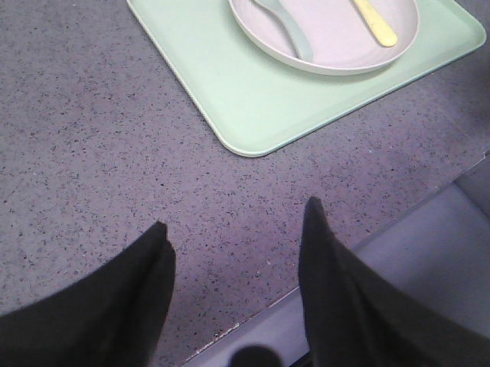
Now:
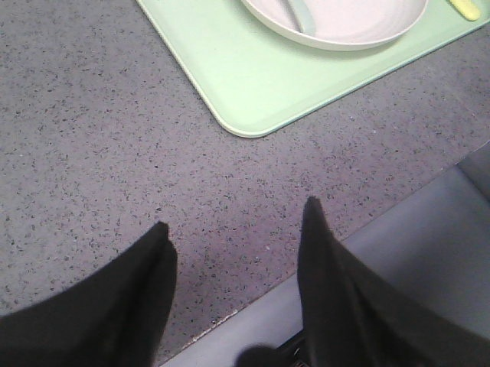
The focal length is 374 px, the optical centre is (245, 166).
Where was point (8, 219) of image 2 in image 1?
[20, 234]
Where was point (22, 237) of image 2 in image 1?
[34, 252]
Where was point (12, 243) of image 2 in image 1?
[24, 257]
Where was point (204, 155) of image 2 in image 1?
[208, 174]
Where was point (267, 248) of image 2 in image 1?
[268, 263]
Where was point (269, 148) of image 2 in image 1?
[269, 167]
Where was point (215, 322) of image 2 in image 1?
[218, 335]
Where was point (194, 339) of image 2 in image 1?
[197, 352]
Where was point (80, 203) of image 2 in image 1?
[89, 220]
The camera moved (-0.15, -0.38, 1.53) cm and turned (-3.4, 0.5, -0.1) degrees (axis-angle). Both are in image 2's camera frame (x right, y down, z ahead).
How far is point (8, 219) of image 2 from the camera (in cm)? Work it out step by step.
Same point in image 1: (20, 234)
Lens distortion: small
With the camera's turn undone = (20, 234) rotated by (3.4, -0.5, 0.1) degrees = (17, 211)
Parallax in x = 17 - 8 = 9 px, too small to triangulate
Depth by eye ~ 28.1 cm
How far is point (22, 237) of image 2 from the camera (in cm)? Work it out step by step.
Same point in image 1: (34, 252)
Lens distortion: small
With the camera's turn undone = (34, 252) rotated by (3.4, -0.5, 0.1) degrees = (32, 229)
Parallax in x = 32 - 22 = 10 px
Pixels from centre = 32 - 245 = -213 px
Depth = (focal length * move right - pixels from centre * move ahead) / parallax = (374 * (-0.15) - (-213) * 1.53) / 10 = (-56.1 - (-325.89)) / 10 = 269.79 / 10 = 27.0 cm
